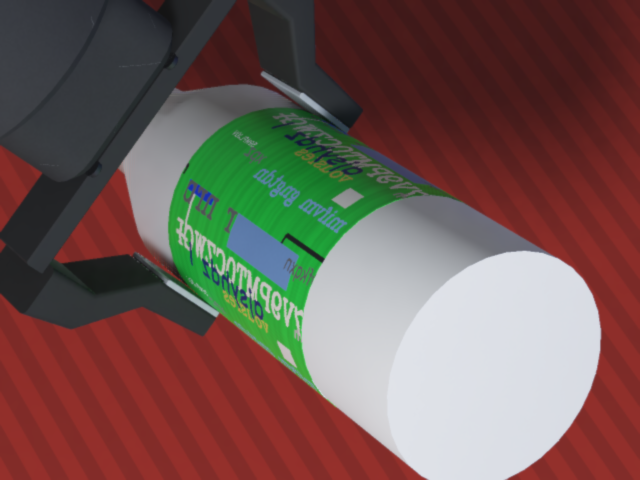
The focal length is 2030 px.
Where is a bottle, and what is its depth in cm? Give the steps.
Location: (367, 281)
Opposite edges: (291, 370), (425, 181)
Size in pixels = sqrt((425 - 291)**2 + (370 - 181)**2) = 232 px
Actual size ~ 5.8 cm
Depth = focal length * actual size / size in pixels = 2030 * 5.8 / 232 = 50.8 cm
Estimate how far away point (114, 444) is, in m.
0.683
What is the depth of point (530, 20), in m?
0.748
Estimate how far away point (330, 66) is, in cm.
74.1
